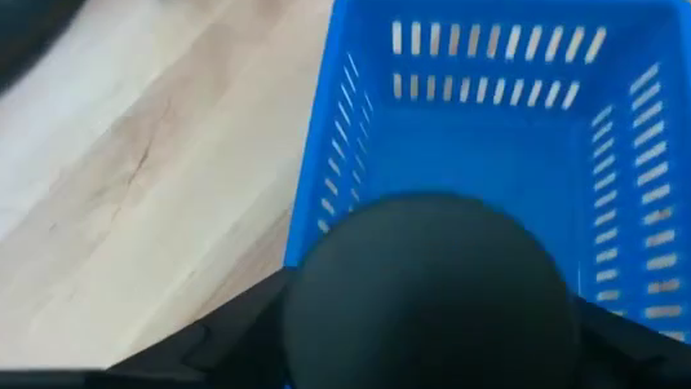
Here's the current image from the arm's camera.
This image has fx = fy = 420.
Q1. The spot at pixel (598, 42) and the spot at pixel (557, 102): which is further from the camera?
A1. the spot at pixel (557, 102)

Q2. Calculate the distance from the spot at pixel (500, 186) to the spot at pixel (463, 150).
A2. 23 mm

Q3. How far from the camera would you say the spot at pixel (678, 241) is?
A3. 112 mm

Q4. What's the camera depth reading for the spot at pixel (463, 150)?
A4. 181 mm

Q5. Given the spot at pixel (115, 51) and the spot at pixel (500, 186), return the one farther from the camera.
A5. the spot at pixel (115, 51)

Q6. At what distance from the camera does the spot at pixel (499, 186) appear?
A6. 174 mm

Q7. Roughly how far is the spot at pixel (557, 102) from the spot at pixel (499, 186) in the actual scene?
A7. 41 mm

